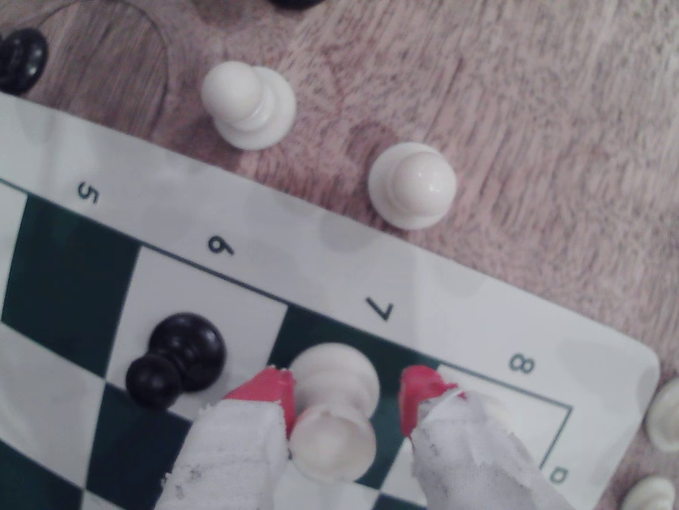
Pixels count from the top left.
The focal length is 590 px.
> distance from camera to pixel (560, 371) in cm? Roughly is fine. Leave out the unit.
13
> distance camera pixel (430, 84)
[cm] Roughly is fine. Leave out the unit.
12
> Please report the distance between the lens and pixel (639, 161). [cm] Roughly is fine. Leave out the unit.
12
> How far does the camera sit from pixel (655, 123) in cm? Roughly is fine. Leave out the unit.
12
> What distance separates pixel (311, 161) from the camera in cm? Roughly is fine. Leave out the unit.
13
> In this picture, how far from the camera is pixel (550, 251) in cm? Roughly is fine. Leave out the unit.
13
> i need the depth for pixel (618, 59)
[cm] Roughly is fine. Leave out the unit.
12
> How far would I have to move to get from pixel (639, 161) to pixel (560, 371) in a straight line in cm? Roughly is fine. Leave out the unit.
6
